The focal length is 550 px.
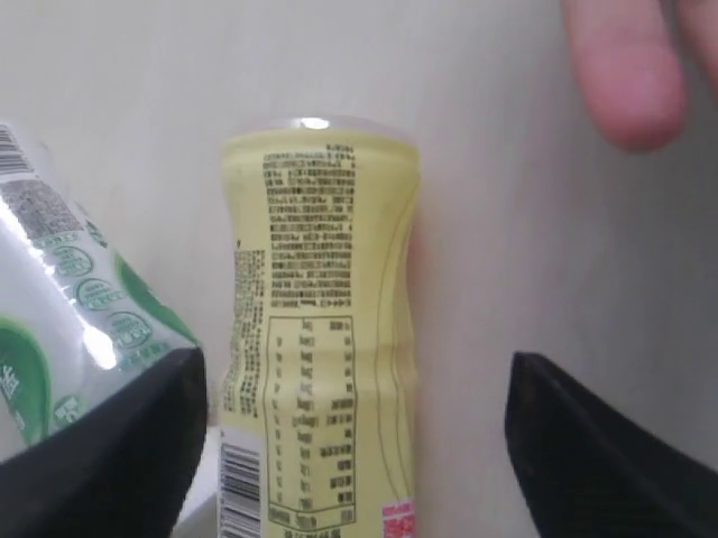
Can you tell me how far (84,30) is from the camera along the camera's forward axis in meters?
0.270

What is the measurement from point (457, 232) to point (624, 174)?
5.8 cm

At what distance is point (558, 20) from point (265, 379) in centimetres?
15.6

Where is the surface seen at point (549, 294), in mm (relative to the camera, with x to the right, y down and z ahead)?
(66, 17, 189)

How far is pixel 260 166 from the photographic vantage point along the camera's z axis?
162mm

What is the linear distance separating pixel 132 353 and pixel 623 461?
0.495 ft

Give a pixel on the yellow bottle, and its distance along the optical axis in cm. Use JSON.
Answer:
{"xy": [327, 315], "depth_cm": 15.4}

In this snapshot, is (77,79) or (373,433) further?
(77,79)

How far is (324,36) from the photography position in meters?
0.224

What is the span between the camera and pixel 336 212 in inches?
6.18

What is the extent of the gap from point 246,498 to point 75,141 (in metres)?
0.193

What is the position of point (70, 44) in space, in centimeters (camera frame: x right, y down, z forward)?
(-14.0, -9.8, 27.3)

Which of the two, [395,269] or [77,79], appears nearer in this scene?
[395,269]

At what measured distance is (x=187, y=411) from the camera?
0.107m

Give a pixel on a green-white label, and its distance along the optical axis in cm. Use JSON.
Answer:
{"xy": [67, 304], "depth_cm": 18.3}

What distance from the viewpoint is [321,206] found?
6.18 inches

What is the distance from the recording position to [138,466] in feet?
0.284

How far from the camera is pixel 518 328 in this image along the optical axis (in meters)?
0.192
